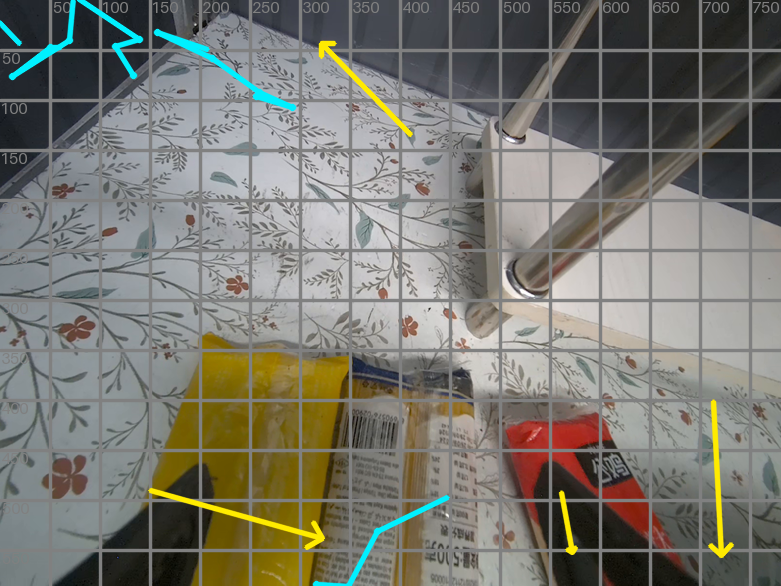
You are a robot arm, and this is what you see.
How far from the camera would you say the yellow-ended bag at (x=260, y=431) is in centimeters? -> 16.7
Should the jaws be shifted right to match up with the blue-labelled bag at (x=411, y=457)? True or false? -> True.
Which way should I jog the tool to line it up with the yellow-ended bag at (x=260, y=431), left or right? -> left
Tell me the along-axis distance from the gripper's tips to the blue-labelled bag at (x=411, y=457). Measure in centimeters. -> 6.4
